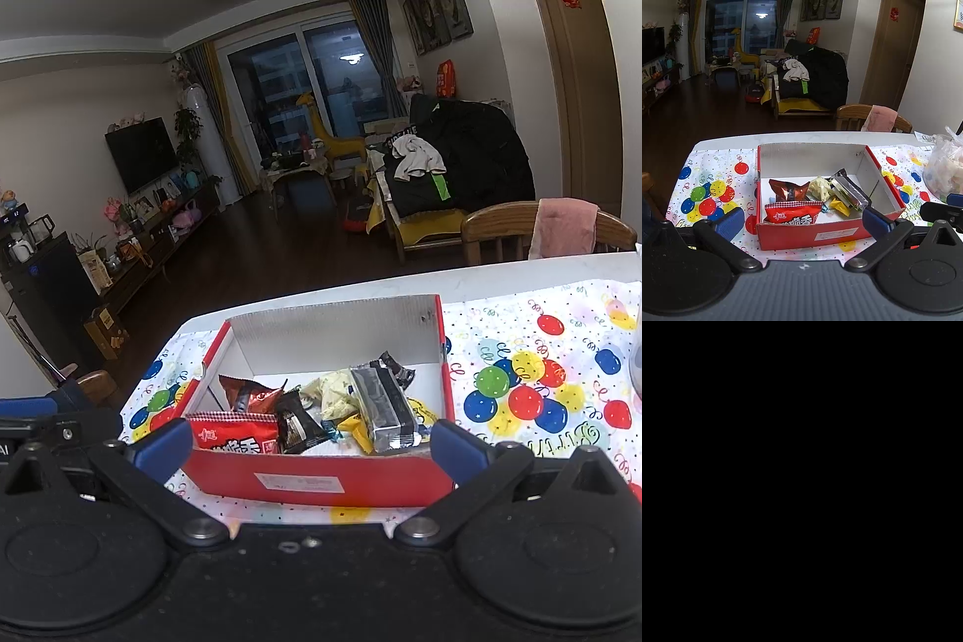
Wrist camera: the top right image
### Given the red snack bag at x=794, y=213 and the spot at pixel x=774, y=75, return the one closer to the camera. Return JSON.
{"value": "red snack bag at x=794, y=213"}

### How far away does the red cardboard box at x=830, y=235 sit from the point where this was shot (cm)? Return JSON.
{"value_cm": 31.6}

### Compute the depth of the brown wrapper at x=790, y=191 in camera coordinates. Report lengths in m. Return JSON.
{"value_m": 0.351}

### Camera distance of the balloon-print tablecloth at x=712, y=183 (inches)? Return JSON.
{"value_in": 17.6}

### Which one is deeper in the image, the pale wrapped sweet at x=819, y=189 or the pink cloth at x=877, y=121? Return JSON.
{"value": "pink cloth"}

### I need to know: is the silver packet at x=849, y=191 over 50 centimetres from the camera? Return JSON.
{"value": false}

